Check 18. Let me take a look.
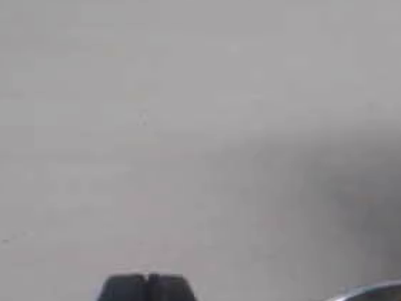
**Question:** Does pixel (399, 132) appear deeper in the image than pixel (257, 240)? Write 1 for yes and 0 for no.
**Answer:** 1

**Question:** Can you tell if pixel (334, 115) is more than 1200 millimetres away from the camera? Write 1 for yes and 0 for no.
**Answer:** 0

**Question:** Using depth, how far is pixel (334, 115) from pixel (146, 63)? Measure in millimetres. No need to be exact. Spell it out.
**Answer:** one hundred forty-eight millimetres

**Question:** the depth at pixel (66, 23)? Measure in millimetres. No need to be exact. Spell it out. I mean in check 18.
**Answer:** five hundred eighty-six millimetres

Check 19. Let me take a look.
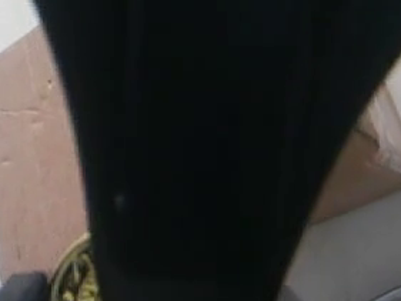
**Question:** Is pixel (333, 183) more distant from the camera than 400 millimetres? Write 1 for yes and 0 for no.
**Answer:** 0

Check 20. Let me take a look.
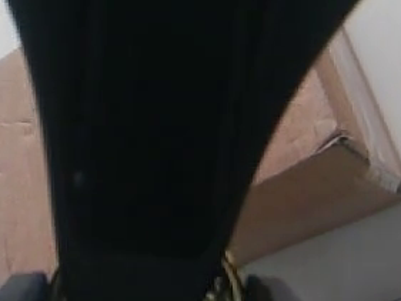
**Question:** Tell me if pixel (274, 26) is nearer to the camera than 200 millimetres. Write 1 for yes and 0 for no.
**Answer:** 1

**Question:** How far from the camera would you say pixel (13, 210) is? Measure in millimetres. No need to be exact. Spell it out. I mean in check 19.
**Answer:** three hundred fifty-eight millimetres

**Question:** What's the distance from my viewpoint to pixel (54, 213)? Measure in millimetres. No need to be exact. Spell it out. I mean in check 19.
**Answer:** three hundred forty-two millimetres

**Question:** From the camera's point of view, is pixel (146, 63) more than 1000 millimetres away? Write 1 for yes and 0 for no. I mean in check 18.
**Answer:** 0

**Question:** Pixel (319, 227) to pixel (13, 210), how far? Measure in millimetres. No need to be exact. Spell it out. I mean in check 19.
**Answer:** one hundred sixty-two millimetres

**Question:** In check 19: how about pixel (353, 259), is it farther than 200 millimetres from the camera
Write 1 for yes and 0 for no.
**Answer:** 1

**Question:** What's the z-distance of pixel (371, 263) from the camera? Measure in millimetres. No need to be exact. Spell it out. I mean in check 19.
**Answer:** three hundred sixty-three millimetres

